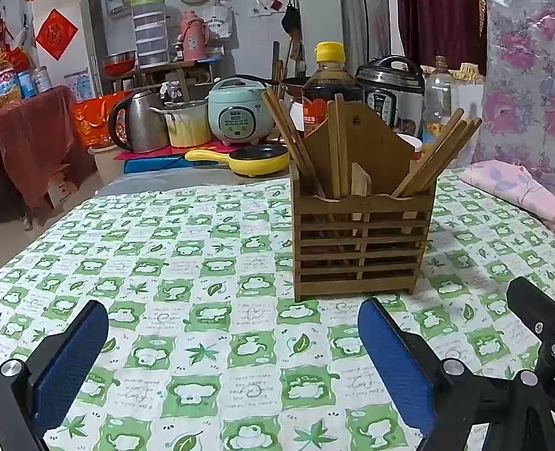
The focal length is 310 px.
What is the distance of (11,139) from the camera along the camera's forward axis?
1138 millimetres

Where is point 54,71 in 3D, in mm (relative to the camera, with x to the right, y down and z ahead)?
(-1725, -1231, 1765)

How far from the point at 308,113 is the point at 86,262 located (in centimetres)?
36.9

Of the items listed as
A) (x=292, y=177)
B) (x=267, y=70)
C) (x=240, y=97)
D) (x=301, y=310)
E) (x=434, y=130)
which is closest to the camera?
(x=292, y=177)

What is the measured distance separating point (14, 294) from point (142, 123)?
800 millimetres

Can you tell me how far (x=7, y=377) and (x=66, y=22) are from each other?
8.699 ft

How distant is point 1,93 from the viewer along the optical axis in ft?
3.50

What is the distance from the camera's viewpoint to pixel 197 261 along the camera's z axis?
399 mm

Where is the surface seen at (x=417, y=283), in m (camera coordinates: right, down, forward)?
(0.170, 0.070, 0.344)

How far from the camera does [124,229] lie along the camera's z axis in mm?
484

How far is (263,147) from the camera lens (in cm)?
81.6

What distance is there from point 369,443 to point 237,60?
2.52 meters

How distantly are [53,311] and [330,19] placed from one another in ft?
7.75

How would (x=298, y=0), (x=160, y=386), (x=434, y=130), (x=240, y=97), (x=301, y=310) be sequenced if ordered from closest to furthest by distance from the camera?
(x=160, y=386) < (x=301, y=310) < (x=434, y=130) < (x=240, y=97) < (x=298, y=0)

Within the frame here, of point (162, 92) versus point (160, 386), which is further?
point (162, 92)

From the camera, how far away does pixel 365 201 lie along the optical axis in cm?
28.4

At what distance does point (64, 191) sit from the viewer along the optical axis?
172.0cm

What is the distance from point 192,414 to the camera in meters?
0.20

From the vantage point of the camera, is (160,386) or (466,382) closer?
(466,382)

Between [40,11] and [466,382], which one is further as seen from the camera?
[40,11]

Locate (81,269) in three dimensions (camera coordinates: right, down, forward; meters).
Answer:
(-0.273, 0.065, 0.373)

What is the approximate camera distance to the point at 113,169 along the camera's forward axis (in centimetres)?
182.9

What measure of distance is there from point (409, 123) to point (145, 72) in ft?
5.87
